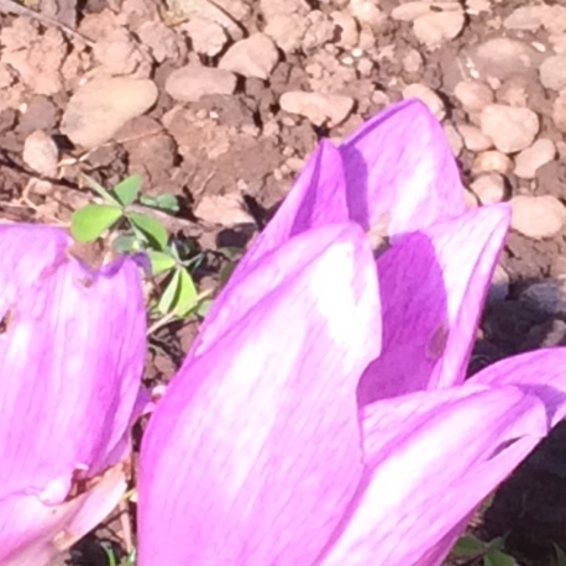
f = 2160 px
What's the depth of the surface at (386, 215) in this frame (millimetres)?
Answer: Approx. 262 mm
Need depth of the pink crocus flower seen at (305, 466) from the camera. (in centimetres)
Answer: Approx. 23.4 cm
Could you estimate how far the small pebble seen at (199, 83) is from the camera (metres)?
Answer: Approx. 0.475 m
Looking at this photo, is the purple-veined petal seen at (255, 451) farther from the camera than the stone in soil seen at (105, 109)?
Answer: No
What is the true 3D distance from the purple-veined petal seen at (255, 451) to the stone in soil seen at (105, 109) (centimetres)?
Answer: Approx. 25.0 cm
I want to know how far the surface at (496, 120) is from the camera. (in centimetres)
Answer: Approx. 47.8 cm
